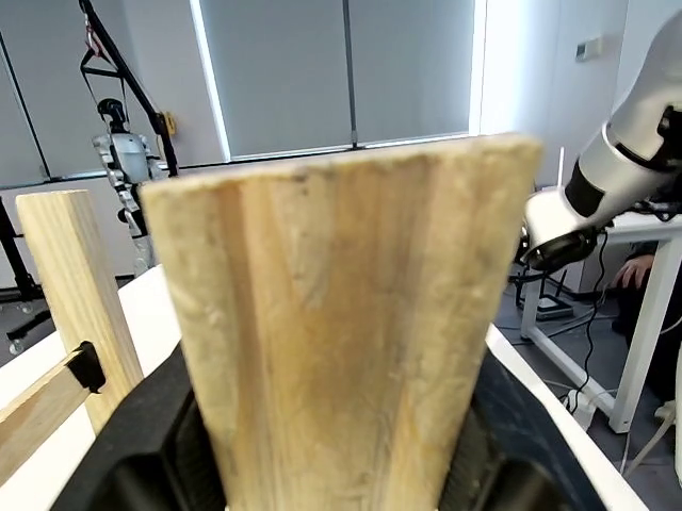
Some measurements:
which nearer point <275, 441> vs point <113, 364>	point <275, 441>
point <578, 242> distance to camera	35 cm
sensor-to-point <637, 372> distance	96 cm
